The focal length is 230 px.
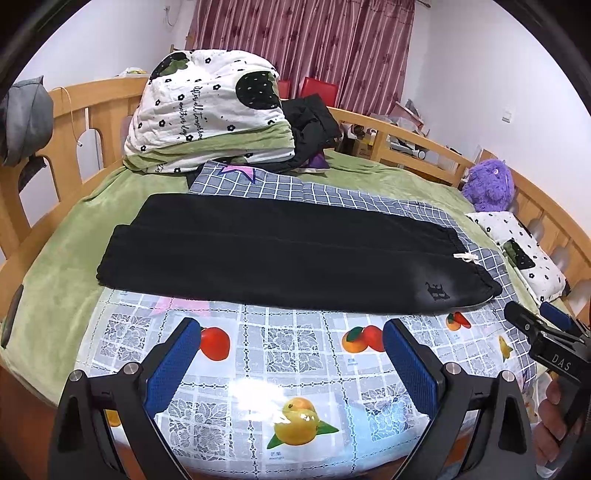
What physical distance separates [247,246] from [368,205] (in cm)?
44.7

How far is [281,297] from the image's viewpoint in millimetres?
360

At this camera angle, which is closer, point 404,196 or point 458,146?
point 404,196

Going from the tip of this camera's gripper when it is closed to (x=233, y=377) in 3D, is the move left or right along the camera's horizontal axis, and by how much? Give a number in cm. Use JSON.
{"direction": "left", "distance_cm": 7.3}

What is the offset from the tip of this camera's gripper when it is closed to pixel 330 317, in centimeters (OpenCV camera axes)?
(6.2, 6.4, 22.2)

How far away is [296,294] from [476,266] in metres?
0.533

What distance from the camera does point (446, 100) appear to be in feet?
4.595

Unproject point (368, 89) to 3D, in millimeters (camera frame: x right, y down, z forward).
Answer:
(839, -1827, 1892)

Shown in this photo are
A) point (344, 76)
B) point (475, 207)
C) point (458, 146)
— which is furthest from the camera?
point (344, 76)

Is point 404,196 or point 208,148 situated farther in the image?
point 404,196

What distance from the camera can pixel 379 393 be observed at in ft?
0.846

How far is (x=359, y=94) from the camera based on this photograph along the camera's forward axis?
6.335 ft

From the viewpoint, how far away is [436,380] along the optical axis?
0.202ft

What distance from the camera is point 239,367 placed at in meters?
0.264

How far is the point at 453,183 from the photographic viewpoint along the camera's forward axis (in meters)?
1.201

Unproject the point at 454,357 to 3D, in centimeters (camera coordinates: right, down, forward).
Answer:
(29.9, 18.6, 30.8)

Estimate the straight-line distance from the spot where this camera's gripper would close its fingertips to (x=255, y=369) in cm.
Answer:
18.1

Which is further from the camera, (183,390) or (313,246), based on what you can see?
(313,246)

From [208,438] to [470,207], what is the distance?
1.554 metres

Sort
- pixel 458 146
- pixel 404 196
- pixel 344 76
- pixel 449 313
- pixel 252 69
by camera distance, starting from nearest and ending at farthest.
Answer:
pixel 449 313
pixel 252 69
pixel 404 196
pixel 458 146
pixel 344 76

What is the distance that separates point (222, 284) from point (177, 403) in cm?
20.2

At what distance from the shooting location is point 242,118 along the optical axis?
61.7 cm

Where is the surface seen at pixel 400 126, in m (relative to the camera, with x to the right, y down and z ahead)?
(1.018, -1.218, 1.687)

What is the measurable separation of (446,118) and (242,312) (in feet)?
7.704

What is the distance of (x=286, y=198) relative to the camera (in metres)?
0.641

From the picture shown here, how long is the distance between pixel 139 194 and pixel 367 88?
247.9 centimetres

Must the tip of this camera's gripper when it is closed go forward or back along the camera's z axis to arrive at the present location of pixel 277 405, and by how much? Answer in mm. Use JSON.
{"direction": "forward", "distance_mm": 102}
